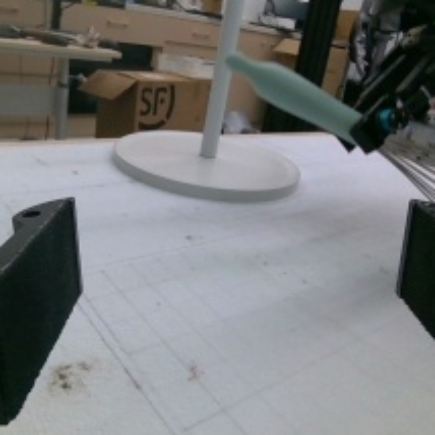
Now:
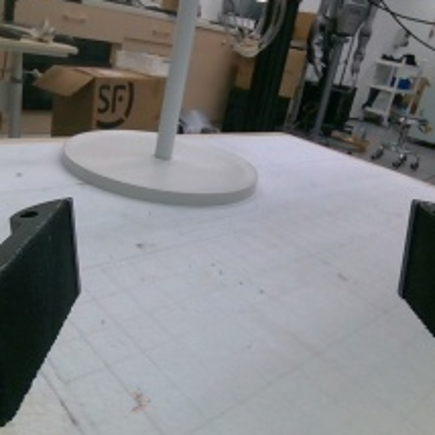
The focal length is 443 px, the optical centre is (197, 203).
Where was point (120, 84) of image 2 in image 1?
[162, 86]
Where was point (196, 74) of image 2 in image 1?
[236, 75]
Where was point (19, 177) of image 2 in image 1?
[76, 175]
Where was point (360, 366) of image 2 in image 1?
[401, 352]
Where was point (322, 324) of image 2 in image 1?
[363, 312]
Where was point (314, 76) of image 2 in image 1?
[356, 74]
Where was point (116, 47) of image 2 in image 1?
[158, 51]
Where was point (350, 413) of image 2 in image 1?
[390, 393]
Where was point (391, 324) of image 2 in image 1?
hidden
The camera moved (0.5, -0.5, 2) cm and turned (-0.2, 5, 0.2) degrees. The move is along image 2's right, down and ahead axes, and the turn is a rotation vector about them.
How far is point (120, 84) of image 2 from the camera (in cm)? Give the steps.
In image 1: (162, 86)
Lens distortion: small
Without the rotation = (162, 86) rotated by (0.2, -5, -0.2) degrees = (122, 83)
Parallax in x = 122 - 120 = 2 px, too small to triangulate
Depth ≈ 199.7 cm
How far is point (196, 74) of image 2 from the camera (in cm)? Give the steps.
In image 1: (236, 75)
Lens distortion: small
Without the rotation = (236, 75) rotated by (0.2, -5, -0.2) degrees = (197, 74)
Parallax in x = 197 - 196 = 1 px, too small to triangulate
Depth ≈ 328.5 cm
